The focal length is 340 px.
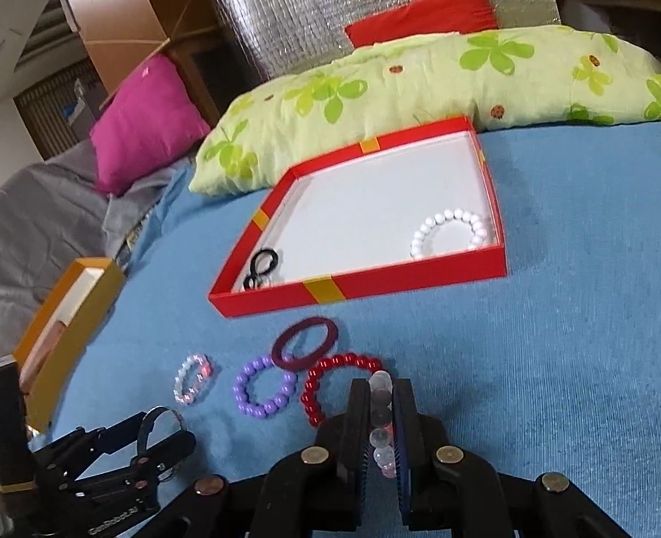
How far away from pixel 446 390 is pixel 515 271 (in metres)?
0.104

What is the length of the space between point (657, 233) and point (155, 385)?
489 millimetres

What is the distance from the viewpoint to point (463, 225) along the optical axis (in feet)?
0.902

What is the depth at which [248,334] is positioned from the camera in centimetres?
30.1

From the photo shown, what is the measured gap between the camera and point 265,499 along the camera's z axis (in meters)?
0.061

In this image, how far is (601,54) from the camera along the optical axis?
0.963 feet

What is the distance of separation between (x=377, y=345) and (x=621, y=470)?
0.568ft

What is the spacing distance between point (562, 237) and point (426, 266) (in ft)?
0.380

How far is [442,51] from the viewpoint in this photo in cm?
38.1

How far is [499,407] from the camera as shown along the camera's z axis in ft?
0.519

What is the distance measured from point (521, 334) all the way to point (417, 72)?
363mm

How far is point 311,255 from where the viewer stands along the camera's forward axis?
34.0 cm

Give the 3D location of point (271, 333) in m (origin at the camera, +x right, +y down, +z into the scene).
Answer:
(-0.051, 0.054, 0.287)

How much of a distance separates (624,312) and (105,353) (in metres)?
0.611

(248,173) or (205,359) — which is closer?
(205,359)

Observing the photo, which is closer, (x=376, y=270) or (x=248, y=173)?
(x=376, y=270)

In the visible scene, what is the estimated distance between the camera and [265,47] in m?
0.971

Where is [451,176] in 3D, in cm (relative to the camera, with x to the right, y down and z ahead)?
(12.5, -10.1, 34.0)

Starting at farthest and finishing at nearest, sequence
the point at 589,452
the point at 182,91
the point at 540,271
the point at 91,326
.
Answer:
the point at 182,91
the point at 91,326
the point at 540,271
the point at 589,452

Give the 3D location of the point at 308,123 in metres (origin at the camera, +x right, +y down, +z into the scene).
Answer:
(-0.037, -0.215, 0.475)

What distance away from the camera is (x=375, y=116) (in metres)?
0.430

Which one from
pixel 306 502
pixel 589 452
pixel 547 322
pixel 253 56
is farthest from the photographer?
pixel 253 56

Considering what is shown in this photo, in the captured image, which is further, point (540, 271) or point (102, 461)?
point (102, 461)
